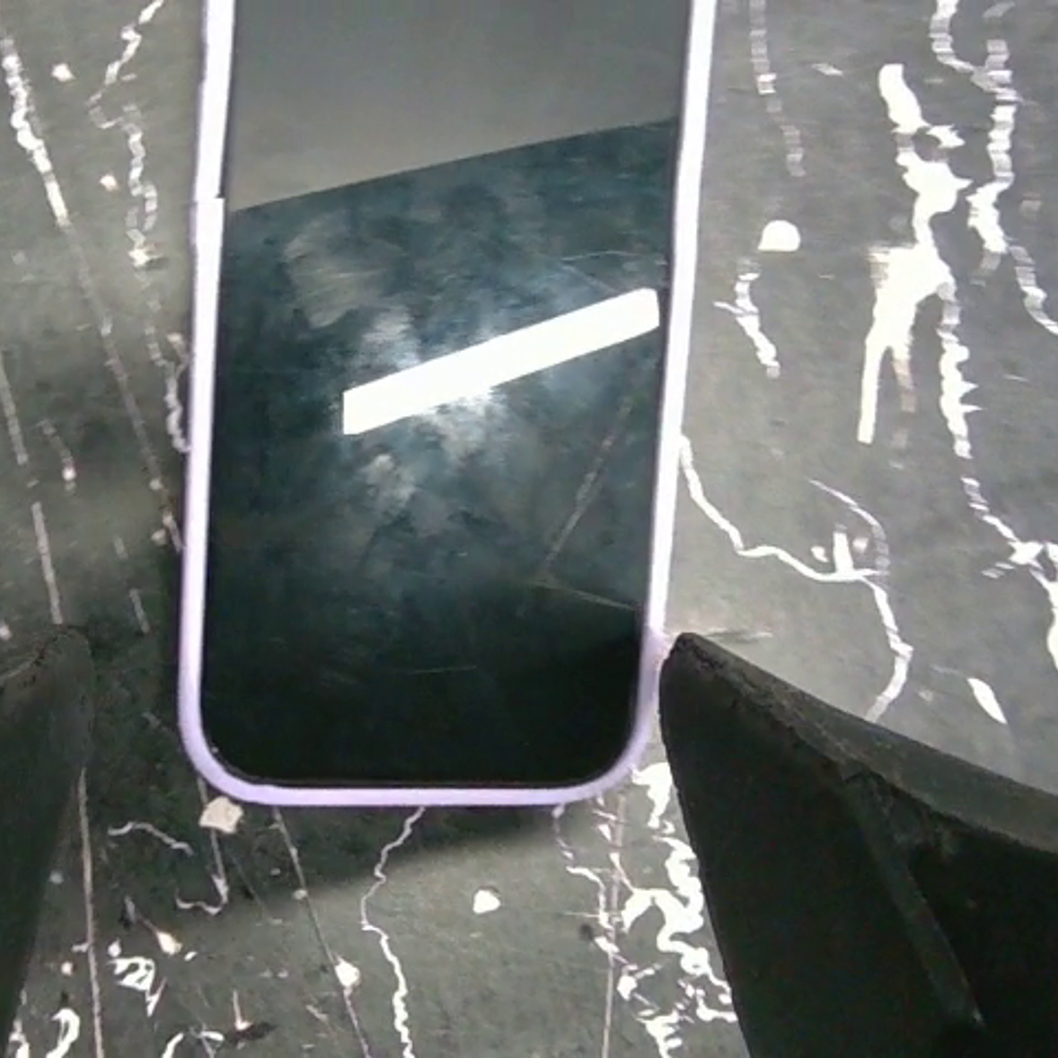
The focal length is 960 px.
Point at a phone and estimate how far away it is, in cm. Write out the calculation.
Pixel: (455, 142)
Opposite edges: (189, 393), (678, 408)
Span in pixels = sqrt((678 - 189)^2 + (408 - 393)^2) = 489 px
Real span: about 8.1 cm
Depth = focal length * real span / span in pixels = 960 * 8.1 / 489 = 15.9 cm
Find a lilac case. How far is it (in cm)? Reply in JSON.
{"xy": [682, 221], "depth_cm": 15.9}
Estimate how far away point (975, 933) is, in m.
0.071
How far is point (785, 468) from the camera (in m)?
0.167
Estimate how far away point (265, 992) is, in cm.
16.0
